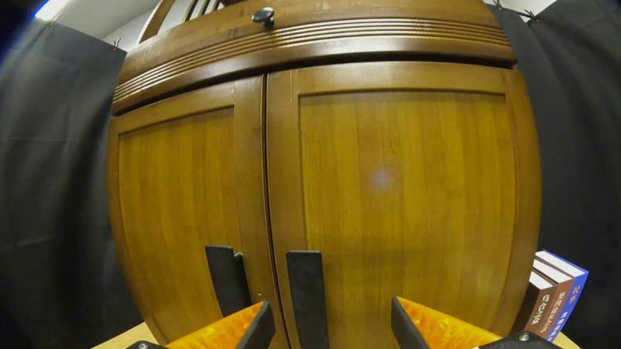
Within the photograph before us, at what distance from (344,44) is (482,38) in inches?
6.38

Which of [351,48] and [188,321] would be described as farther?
[188,321]

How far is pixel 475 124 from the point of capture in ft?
0.626

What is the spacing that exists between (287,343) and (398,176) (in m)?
0.271

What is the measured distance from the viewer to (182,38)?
0.267 meters

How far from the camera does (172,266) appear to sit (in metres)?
0.272

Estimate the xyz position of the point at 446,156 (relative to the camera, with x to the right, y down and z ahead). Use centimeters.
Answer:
(12.2, -2.0, 19.8)

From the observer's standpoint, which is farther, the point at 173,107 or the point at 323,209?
the point at 173,107

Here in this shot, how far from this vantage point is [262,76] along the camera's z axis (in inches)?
9.45

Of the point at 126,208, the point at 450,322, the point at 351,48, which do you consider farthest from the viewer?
the point at 126,208

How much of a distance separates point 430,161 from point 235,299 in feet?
0.826

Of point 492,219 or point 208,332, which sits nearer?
point 208,332

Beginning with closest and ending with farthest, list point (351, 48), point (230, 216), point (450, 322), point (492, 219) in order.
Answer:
1. point (450, 322)
2. point (492, 219)
3. point (351, 48)
4. point (230, 216)

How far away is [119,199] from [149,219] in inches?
2.83

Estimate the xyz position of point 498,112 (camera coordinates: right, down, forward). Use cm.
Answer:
(18.4, -7.3, 18.4)

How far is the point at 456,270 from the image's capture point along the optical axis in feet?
0.637

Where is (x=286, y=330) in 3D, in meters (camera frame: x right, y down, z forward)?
(-0.033, 0.212, 0.241)

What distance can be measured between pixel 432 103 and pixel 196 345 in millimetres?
265

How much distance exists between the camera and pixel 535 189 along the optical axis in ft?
0.567

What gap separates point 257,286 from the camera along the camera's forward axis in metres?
0.243

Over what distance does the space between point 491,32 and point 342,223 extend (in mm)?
307

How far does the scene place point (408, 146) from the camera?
206mm

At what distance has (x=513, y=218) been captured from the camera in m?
0.180
